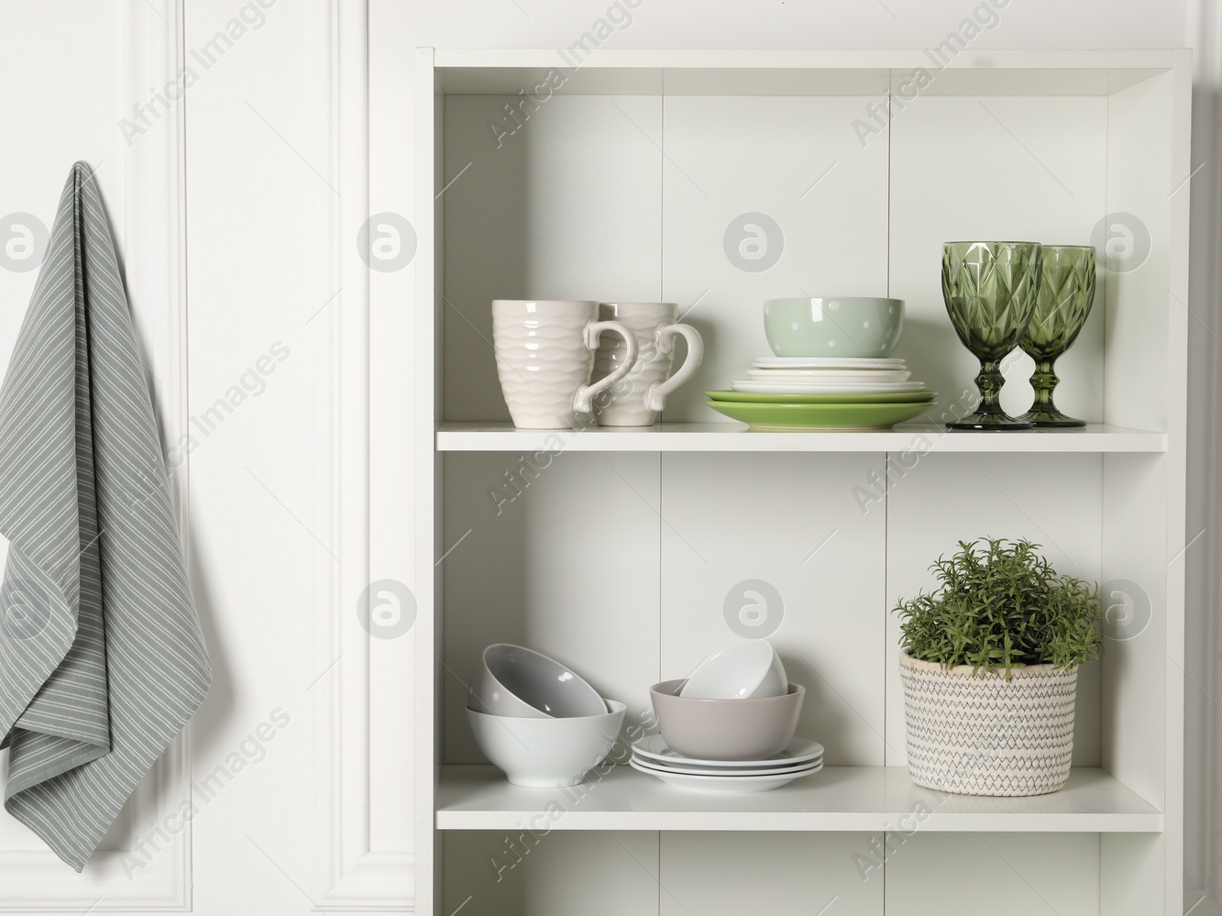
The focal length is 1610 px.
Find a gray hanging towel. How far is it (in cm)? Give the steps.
Pixel: (82, 556)
Edge pixels: (82, 162), (82, 866)
Size in the image = 866 - 162 = 704 px
Actual size ≈ 66.3 cm
Distance from the camera = focal length * actual size / size in the image = 1610 * 66.3 / 704 = 151.6 cm
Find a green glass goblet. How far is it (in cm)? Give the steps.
Pixel: (989, 314)
Edge pixels: (988, 429), (993, 241)
Size in the image = sqrt((993 - 988)^2 + (429 - 241)^2) = 188 px
Actual size ≈ 16.8 cm
Distance from the camera = focal length * actual size / size in the image = 1610 * 16.8 / 188 = 143.9 cm
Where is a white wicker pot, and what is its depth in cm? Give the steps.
Pixel: (989, 727)
Edge pixels: (908, 718), (1073, 737)
Size in the image = sqrt((1073 - 908)^2 + (737 - 718)^2) = 166 px
Actual size ≈ 14.9 cm
Distance from the camera = focal length * actual size / size in the image = 1610 * 14.9 / 166 = 144.5 cm
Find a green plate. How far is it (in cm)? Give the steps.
Pixel: (820, 414)
Edge pixels: (710, 402), (930, 409)
Size in the image = sqrt((930 - 710)^2 + (409 - 402)^2) = 220 px
Actual size ≈ 19.3 cm
Distance from the camera = focal length * actual size / size in the image = 1610 * 19.3 / 220 = 141.2 cm
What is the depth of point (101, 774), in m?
1.521
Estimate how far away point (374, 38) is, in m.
1.563
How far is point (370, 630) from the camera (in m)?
1.574
